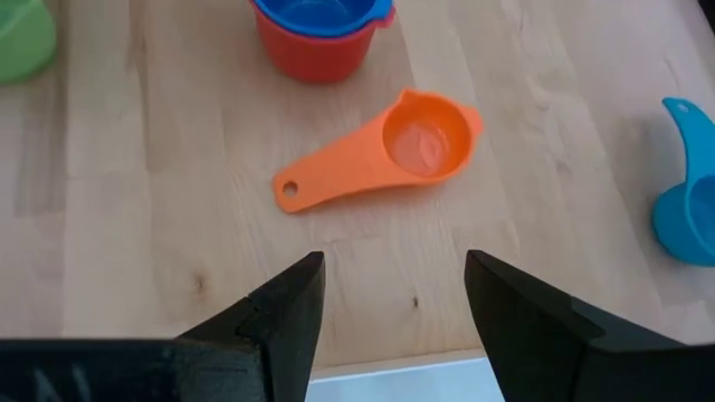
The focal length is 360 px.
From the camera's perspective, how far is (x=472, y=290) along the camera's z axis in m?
0.100

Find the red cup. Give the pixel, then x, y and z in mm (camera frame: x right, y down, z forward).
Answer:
(313, 50), at (-28, -92, 218)

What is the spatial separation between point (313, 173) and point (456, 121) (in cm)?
9.8

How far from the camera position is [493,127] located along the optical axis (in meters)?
0.269

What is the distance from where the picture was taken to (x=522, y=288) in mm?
77

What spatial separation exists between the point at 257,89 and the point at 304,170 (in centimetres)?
7.3

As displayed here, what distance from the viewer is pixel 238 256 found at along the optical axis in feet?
0.716

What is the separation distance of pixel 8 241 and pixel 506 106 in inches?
13.21

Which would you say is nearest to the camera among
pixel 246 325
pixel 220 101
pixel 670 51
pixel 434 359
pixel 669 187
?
pixel 246 325

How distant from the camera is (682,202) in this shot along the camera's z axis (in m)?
0.240

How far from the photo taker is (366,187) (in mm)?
216

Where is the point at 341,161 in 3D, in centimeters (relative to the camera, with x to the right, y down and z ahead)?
(-1.1, -2.5, 22.1)

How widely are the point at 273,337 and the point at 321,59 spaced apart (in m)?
0.200

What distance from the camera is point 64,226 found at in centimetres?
21.0

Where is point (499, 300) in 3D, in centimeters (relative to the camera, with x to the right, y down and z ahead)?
(3.3, 2.3, 8.3)

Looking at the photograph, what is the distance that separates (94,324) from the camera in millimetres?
198

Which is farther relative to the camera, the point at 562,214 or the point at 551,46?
the point at 551,46

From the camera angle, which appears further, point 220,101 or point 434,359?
point 220,101
